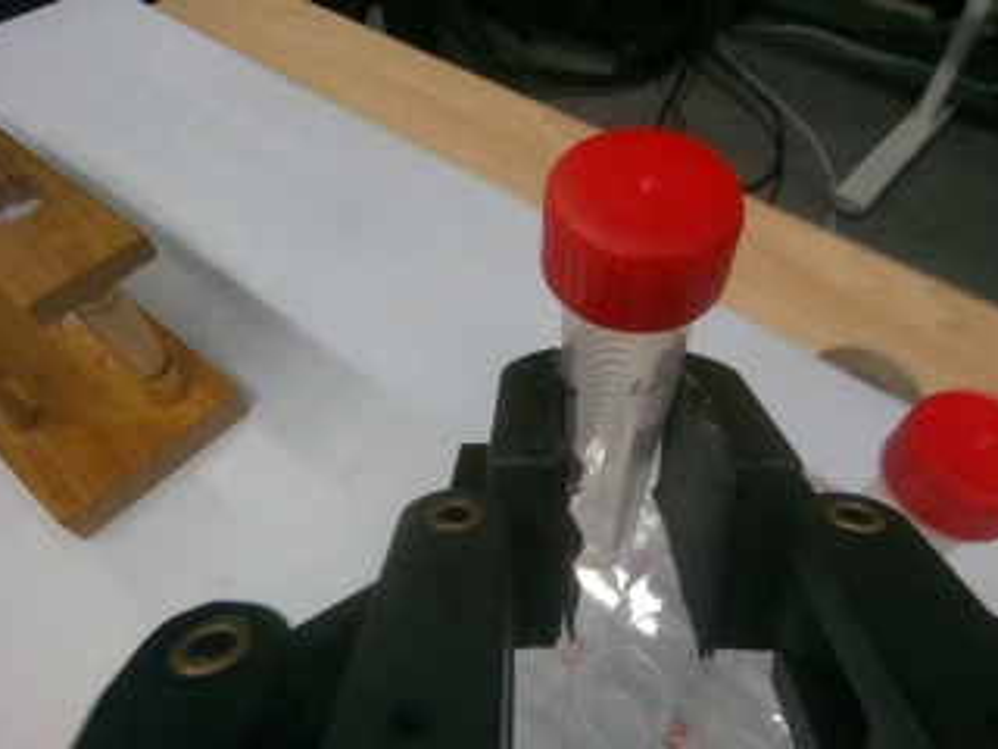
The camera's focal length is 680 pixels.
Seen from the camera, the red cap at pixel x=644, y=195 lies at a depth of 56 millimeters.
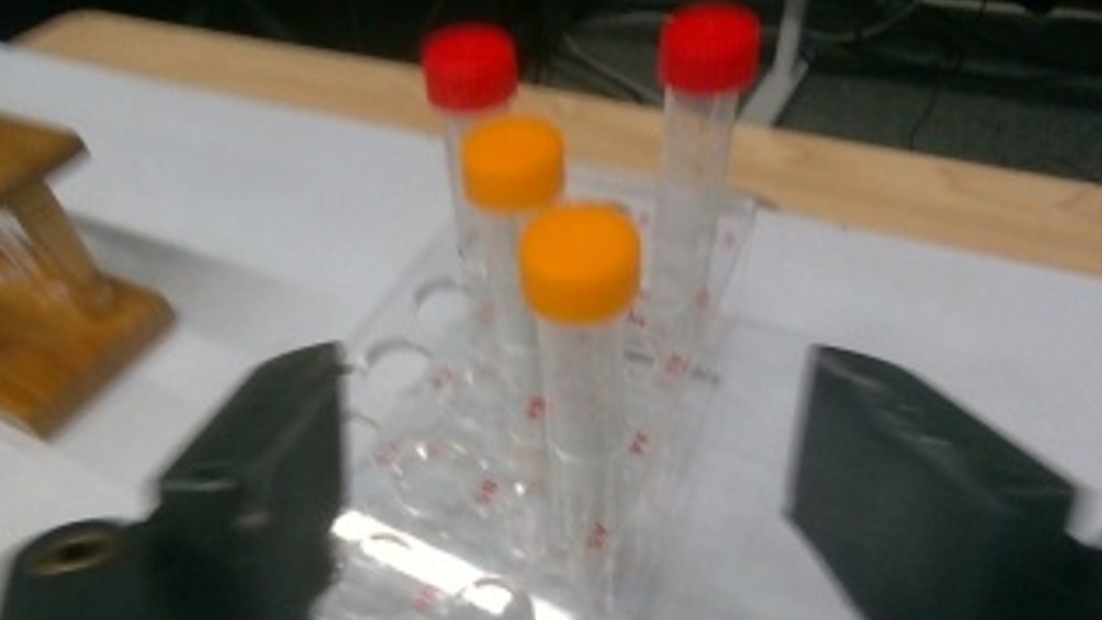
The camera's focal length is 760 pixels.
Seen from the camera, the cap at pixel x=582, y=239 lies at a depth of 126 millimeters.
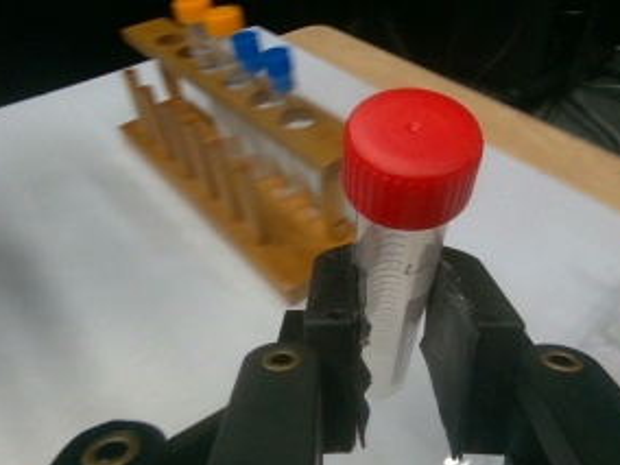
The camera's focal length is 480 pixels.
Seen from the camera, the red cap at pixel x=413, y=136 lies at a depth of 61 millimeters.
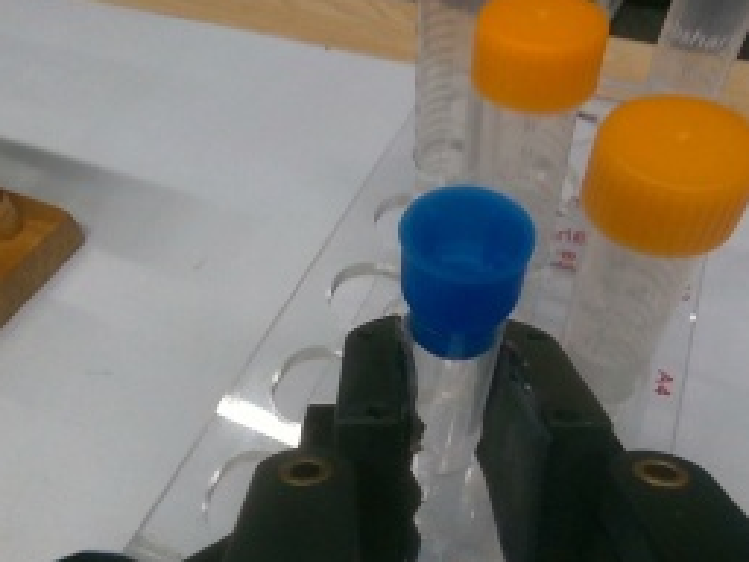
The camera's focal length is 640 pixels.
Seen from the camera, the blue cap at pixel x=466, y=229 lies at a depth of 65 millimeters.
